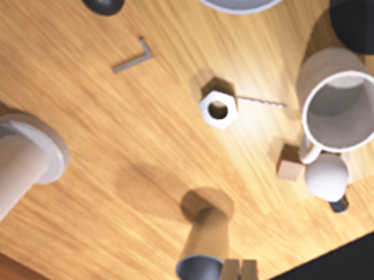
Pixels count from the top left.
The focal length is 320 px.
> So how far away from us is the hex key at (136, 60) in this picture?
39.5 cm.
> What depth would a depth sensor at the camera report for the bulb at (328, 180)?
35.4 cm.
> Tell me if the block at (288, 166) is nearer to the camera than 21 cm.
No.
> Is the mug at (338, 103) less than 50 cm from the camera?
Yes.
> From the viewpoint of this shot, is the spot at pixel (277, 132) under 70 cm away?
Yes.
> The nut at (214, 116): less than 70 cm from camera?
Yes.
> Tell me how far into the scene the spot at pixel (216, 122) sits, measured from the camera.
39.0 cm.
